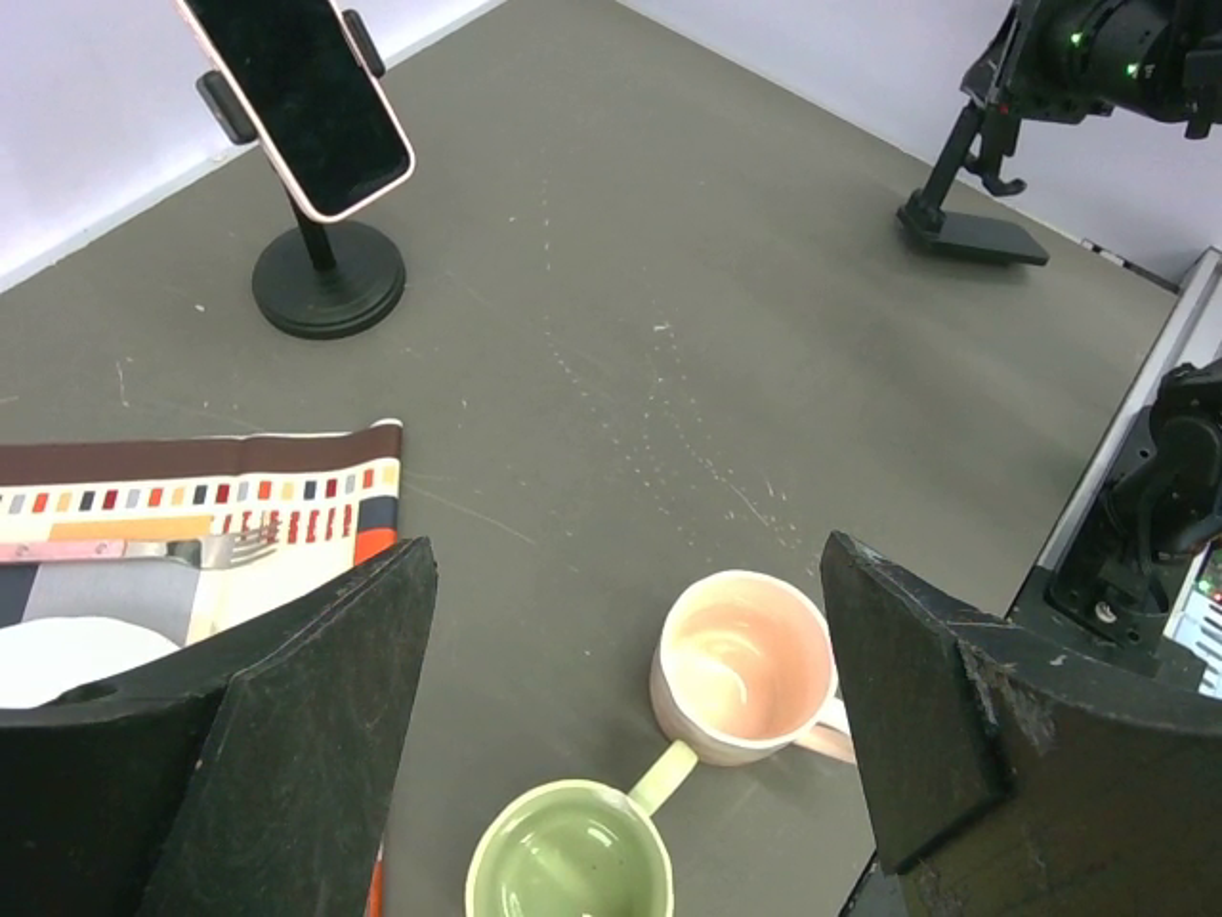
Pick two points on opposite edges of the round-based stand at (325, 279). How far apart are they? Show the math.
Actual size ≈ 11.2 cm
Edges: (252, 279), (405, 279)
Size in pixels = 405 - 252 = 153 px
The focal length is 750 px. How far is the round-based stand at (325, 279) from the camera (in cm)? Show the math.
Depth = focal length · actual size / size in pixels = 750 · 11.2 / 153 = 54.9 cm
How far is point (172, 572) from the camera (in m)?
0.454
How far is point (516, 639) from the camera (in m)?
0.450
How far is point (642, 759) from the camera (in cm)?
42.0
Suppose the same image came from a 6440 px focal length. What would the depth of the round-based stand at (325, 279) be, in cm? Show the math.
Depth = focal length · actual size / size in pixels = 6440 · 11.2 / 153 = 471.4 cm
